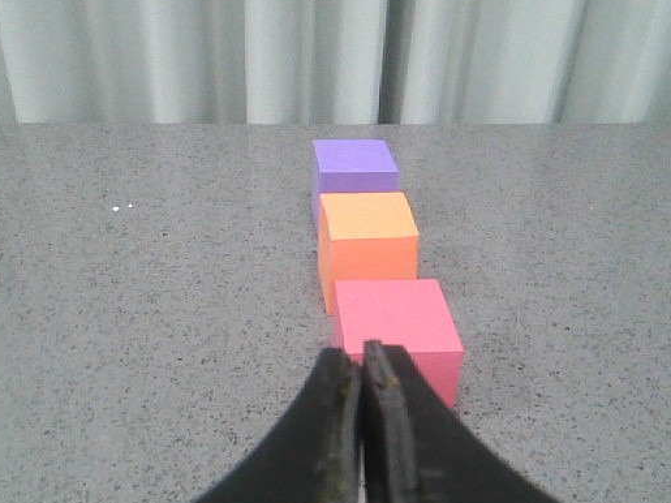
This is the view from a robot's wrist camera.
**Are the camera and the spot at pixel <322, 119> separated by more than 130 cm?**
no

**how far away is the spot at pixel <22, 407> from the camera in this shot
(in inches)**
~14.0 in

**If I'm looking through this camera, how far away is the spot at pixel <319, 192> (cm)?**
~48.9 cm

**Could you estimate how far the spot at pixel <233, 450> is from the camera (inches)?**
~13.2 in

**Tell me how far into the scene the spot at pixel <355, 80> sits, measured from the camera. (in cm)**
~70.1 cm

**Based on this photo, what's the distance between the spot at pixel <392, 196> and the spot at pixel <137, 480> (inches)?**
~9.4 in

